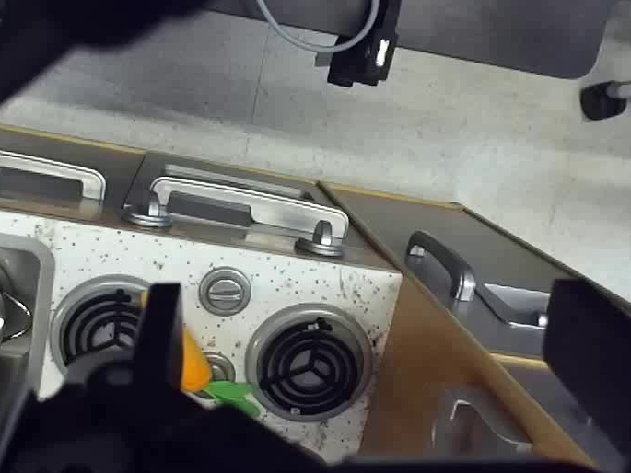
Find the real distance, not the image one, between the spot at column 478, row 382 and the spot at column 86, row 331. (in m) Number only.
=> 0.380
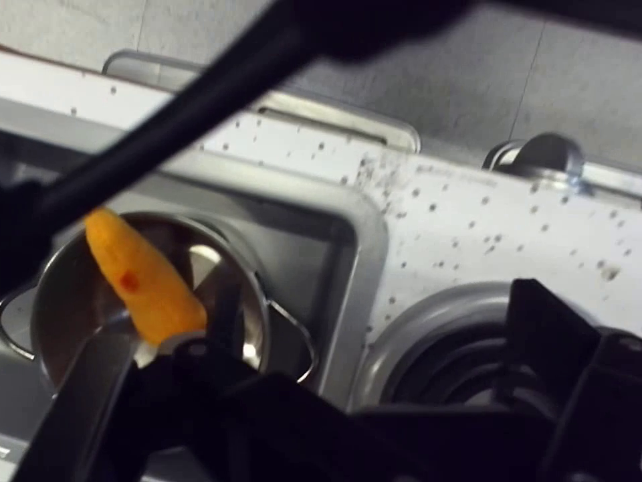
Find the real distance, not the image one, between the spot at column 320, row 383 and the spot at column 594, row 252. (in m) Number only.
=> 0.143
